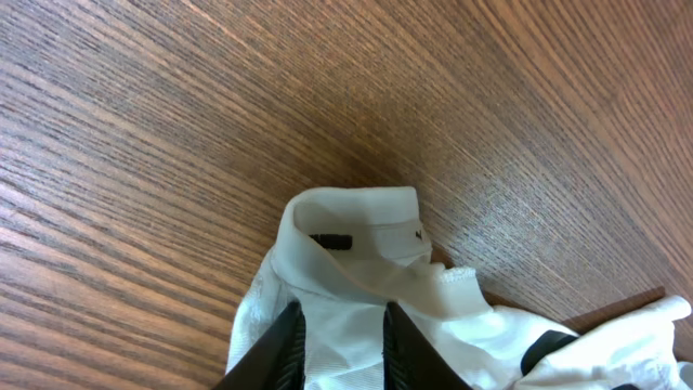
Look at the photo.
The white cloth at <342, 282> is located 1.9 cm from the end effector's fingertips.
